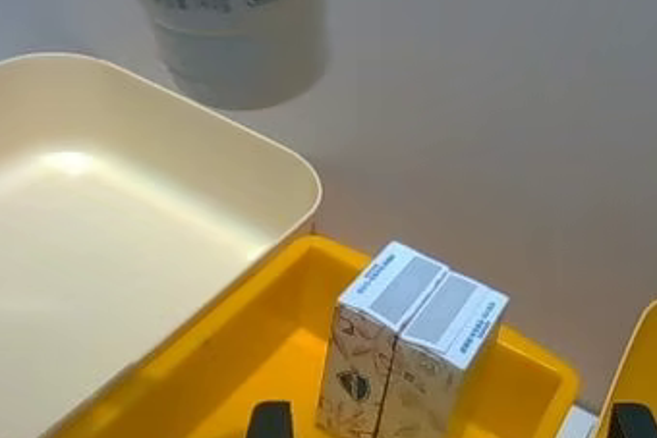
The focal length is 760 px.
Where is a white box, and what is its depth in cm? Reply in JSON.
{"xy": [373, 309], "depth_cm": 36.3}
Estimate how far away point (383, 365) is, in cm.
37.3
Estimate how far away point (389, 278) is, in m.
0.38
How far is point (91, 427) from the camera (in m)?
0.32
